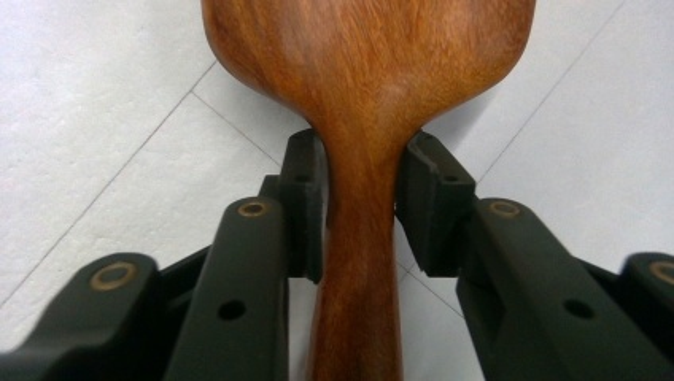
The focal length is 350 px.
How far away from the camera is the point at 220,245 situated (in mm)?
66

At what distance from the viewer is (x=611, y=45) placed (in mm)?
119

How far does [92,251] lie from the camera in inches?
4.33

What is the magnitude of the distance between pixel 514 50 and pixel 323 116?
49mm

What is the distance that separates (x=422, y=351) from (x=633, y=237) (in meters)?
0.085

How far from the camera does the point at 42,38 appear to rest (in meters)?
0.109

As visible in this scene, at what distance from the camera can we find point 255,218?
7.4cm

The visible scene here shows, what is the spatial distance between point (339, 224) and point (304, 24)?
0.049 metres

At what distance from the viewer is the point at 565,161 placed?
0.119 metres

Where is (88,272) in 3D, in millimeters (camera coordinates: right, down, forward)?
(-44, 14, 60)

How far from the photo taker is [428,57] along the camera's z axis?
0.083 metres

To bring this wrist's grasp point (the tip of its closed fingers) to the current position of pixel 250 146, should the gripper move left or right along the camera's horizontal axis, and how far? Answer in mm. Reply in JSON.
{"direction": "left", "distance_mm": 33}

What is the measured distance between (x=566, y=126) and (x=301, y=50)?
96mm

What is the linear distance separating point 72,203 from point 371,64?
0.103 m

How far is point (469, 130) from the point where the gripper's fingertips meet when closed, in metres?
0.044

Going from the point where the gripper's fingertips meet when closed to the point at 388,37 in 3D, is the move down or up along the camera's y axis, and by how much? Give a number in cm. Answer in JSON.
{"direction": "up", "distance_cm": 3.2}

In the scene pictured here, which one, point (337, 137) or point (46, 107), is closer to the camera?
point (337, 137)

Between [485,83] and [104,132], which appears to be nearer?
[485,83]

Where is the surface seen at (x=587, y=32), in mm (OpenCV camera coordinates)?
(87, -55, 119)

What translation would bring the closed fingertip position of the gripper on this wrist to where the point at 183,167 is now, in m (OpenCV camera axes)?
(-0.055, -0.003, 0.004)

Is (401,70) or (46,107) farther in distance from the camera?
(46,107)

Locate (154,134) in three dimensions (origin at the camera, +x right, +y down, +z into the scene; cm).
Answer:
(-5.9, -1.8, 11.1)

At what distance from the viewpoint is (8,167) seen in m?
0.109

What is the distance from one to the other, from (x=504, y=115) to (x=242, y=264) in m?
0.101

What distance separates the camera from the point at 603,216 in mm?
120
